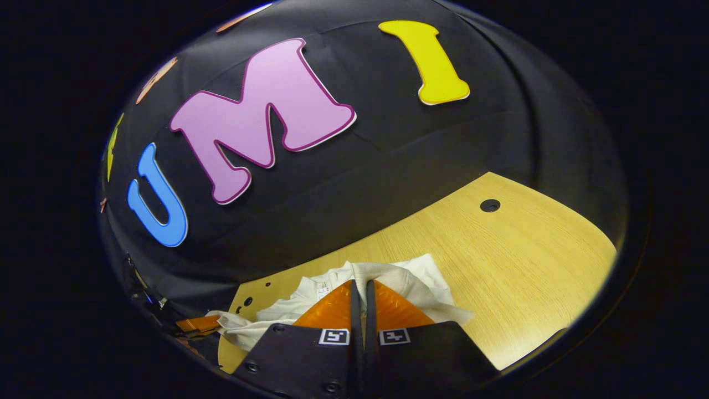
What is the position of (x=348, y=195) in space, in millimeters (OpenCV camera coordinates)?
(-17, -24, 399)

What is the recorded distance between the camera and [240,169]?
29.7cm

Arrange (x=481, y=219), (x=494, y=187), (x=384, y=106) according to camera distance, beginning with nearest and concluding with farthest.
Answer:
(x=384, y=106) → (x=481, y=219) → (x=494, y=187)

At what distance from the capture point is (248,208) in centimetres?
35.3

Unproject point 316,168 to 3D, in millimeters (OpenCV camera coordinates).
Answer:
(-80, -82, 344)

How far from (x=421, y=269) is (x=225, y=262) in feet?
1.89

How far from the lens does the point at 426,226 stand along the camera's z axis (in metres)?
0.43

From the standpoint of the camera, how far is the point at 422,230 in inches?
16.56

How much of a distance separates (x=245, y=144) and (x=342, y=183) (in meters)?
0.23

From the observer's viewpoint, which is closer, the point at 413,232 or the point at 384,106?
the point at 384,106

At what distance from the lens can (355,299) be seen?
105mm

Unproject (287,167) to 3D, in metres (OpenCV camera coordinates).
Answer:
(-0.134, -0.084, 0.326)

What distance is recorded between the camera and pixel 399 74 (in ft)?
0.86

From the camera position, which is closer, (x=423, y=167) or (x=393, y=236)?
(x=423, y=167)

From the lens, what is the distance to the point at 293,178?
34.4 cm

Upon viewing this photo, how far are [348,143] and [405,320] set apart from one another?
1.092ft

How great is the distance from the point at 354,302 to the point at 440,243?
318 mm

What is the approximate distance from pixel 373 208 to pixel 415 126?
0.800ft

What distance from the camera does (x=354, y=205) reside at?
420mm

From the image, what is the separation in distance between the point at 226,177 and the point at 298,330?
0.36 metres

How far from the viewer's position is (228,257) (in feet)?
1.40

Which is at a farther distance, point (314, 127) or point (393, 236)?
point (393, 236)

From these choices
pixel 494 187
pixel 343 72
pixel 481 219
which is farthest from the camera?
pixel 494 187
